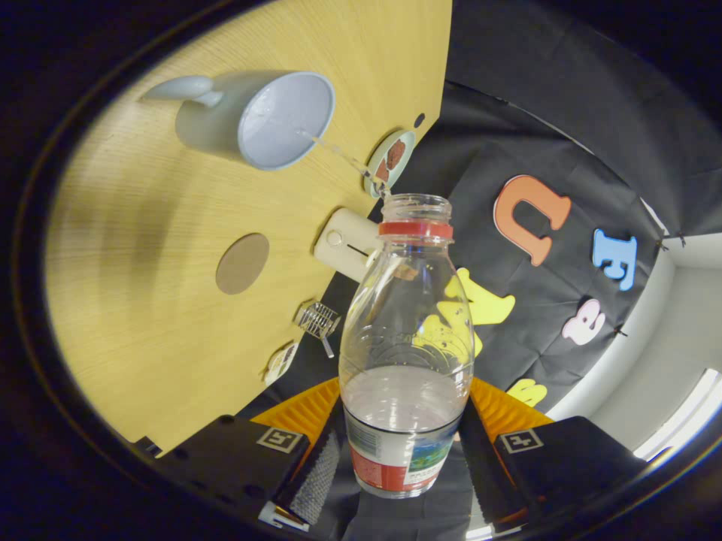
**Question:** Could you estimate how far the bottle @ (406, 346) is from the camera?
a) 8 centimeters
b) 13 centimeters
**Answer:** a)

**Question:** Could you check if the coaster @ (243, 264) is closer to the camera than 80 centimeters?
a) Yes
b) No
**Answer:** a)

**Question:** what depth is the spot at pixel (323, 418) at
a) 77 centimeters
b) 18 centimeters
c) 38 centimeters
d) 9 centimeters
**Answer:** d)

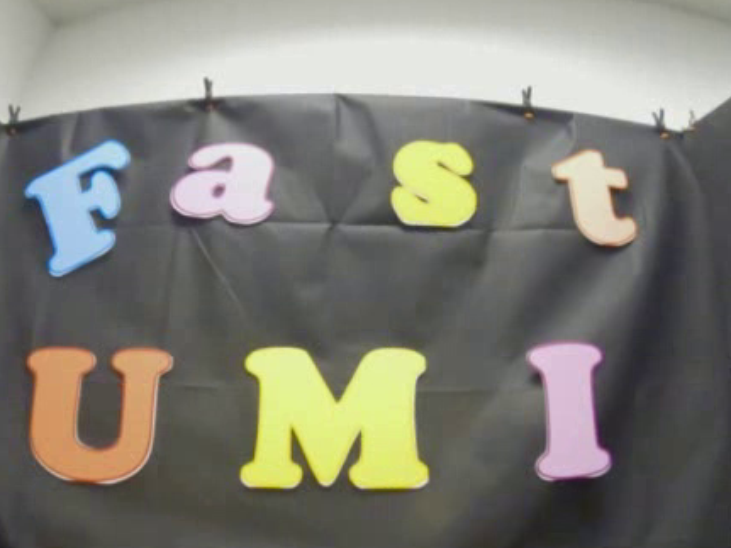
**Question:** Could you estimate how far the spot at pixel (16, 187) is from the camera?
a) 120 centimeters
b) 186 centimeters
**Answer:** a)

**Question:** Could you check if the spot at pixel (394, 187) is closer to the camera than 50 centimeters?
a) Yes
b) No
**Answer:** b)

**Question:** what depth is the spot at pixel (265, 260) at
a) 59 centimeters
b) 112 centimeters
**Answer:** b)

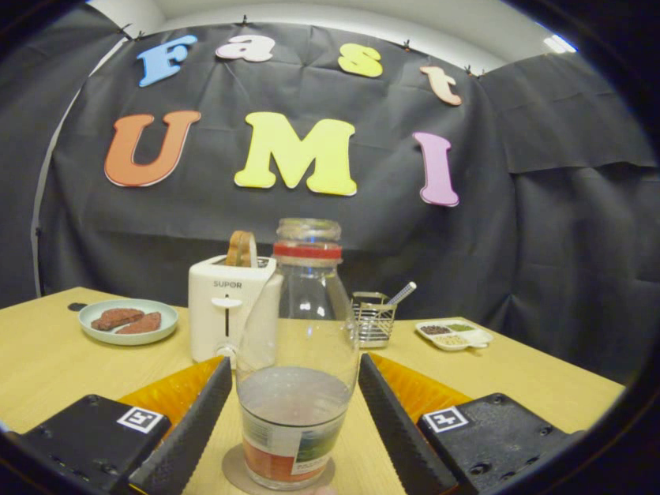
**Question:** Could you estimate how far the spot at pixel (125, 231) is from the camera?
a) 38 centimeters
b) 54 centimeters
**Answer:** b)

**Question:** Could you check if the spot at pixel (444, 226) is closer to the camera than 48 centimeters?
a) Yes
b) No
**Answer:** b)

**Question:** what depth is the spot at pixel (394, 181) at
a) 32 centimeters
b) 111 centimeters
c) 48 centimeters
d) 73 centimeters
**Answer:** d)

